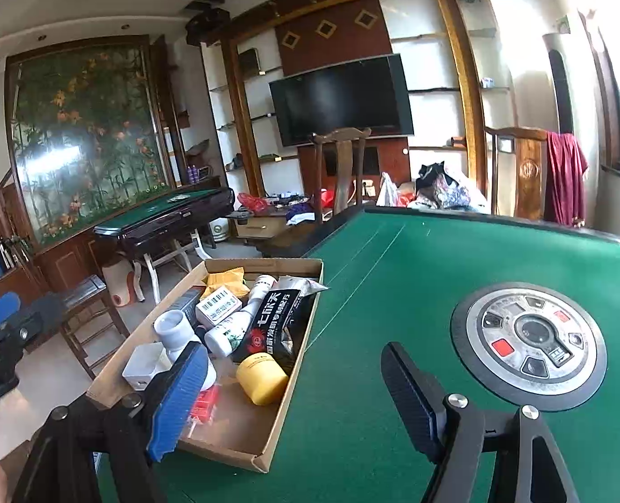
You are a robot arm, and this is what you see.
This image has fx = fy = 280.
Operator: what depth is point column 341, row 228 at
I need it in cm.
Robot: 63.1cm.
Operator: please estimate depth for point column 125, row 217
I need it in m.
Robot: 1.687m.
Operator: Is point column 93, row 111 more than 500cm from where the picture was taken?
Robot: No.
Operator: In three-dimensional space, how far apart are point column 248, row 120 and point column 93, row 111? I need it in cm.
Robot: 179.5cm.
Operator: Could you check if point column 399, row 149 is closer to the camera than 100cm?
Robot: No.
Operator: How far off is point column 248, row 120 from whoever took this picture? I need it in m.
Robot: 2.690m.
